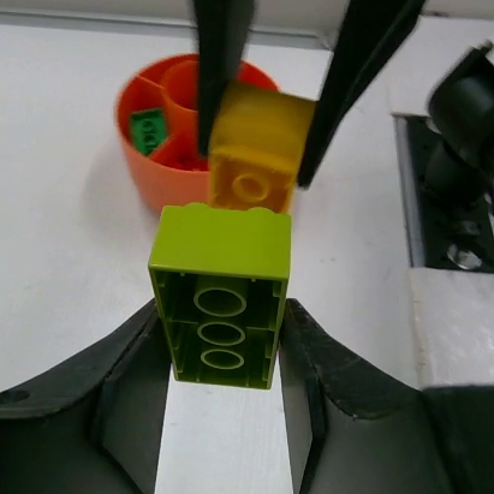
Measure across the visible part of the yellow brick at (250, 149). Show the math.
Physical span ≈ 3.2 cm
Endpoints: (210, 140), (300, 162)
Span in pixels = sqrt((300 - 210)^2 + (162 - 140)^2) = 93 px
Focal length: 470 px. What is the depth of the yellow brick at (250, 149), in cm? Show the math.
Depth = focal length * physical span / span in pixels = 470 * 3.2 / 93 = 16.2 cm
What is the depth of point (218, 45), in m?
0.142
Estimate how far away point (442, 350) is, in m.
0.404
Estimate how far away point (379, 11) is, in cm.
12.5
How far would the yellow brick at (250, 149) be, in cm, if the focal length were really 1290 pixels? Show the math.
Depth = focal length * physical span / span in pixels = 1290 * 3.2 / 93 = 44.4 cm
